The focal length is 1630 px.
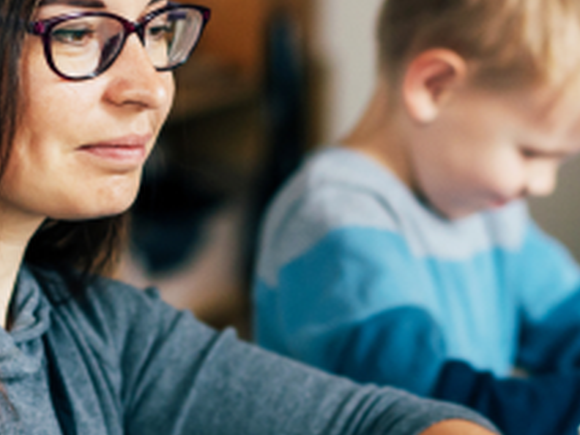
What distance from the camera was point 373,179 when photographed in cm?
148

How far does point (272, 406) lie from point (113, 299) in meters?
0.14

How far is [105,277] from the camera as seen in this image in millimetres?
1169

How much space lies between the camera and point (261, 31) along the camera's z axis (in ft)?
8.71

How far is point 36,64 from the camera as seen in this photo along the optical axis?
0.90 meters

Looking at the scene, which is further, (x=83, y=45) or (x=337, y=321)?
(x=337, y=321)

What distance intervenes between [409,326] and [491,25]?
11.5 inches

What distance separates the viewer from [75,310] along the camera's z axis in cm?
110

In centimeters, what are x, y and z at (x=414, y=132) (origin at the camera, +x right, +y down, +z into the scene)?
(11, -8, 149)

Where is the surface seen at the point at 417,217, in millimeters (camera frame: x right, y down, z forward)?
(117, 0, 1501)

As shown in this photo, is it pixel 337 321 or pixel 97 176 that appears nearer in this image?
pixel 97 176

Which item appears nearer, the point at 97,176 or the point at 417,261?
the point at 97,176

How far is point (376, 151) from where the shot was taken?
1.53 meters

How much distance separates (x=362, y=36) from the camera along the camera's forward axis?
2830 mm

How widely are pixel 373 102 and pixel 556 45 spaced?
0.20m

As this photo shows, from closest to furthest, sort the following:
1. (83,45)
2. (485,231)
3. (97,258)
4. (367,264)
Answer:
(83,45) → (97,258) → (367,264) → (485,231)

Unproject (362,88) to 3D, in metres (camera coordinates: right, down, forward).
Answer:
(0.13, -0.22, 2.86)

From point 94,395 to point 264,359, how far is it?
0.42 feet

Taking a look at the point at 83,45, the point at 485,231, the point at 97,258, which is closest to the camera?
the point at 83,45

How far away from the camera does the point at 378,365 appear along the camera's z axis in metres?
1.30

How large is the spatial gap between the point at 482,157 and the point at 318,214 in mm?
157

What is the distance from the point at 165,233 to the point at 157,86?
161 centimetres

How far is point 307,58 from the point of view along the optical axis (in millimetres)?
2821
